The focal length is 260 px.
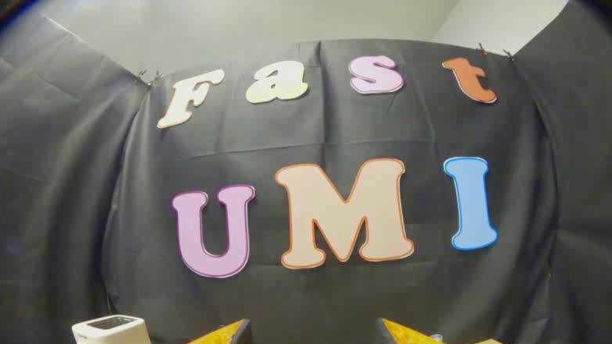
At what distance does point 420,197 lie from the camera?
63.4 cm

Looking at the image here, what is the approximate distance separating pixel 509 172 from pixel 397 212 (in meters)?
0.418

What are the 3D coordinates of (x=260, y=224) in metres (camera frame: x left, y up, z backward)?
(0.126, -0.160, -0.675)

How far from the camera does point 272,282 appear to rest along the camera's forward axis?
60.8 centimetres

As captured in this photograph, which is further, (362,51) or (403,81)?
(362,51)

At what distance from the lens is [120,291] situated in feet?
2.155

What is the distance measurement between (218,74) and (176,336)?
3.888 feet

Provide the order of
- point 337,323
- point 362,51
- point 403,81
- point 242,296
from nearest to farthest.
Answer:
point 337,323, point 242,296, point 403,81, point 362,51

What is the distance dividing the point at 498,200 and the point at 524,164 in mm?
199

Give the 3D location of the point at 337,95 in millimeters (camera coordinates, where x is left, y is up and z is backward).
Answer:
(-101, 302, -830)

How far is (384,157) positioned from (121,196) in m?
0.945

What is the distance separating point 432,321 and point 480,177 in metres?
0.494

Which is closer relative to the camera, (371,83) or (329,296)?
(329,296)

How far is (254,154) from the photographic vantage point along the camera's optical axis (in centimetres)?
77.3

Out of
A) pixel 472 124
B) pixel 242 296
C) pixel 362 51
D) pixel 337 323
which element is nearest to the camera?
pixel 337 323

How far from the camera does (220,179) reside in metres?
0.762

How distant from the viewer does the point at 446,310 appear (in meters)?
0.514

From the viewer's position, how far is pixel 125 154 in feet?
2.883

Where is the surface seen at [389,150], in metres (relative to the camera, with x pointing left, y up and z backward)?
(-0.236, 0.076, -0.704)

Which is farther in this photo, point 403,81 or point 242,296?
point 403,81

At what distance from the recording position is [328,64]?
90.8cm

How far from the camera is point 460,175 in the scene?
63.5 cm

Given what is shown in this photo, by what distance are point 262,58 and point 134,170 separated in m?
0.744
